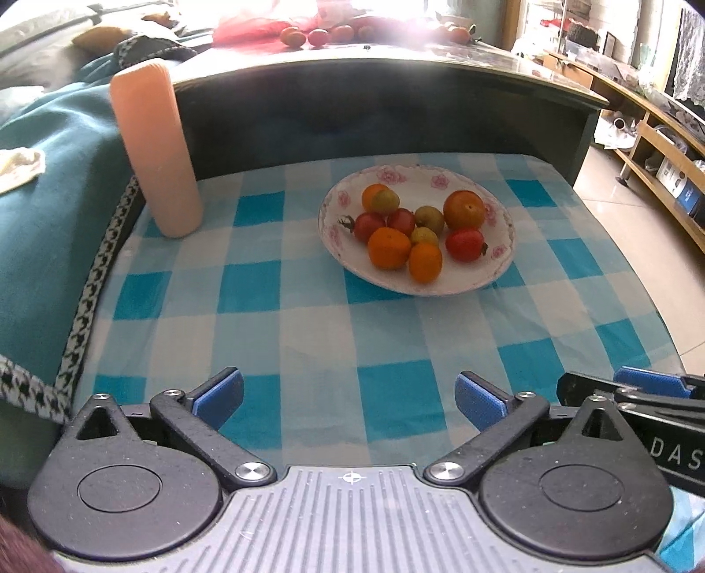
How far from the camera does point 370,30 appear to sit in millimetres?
403

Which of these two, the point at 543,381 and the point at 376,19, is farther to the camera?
the point at 376,19

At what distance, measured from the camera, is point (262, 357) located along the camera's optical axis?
0.239 m

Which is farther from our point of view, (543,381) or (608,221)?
(608,221)

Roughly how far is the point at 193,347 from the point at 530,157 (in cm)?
49.2

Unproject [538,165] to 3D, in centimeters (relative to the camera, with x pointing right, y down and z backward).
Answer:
(27.4, -19.7, -40.1)

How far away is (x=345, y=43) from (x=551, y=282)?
0.428 m

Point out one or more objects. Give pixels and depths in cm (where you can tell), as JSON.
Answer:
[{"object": "dark raised tabletop", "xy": [396, 110], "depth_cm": 34.6}, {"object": "tall peach-coloured cylinder", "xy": [152, 149], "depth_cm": 23.2}, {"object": "teal sofa cover", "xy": [48, 211]}]

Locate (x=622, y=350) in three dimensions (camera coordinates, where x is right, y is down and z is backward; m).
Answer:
(0.254, 0.049, -0.229)

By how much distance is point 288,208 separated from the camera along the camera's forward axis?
34.7 centimetres

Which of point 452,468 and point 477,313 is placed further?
point 477,313

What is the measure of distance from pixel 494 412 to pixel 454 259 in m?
0.207

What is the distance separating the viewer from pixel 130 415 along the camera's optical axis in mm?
79

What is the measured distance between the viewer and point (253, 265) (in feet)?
0.971

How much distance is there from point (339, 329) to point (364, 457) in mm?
100

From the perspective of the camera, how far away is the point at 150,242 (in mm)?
313

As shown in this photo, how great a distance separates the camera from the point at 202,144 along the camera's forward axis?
346mm

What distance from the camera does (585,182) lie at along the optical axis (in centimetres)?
96.8
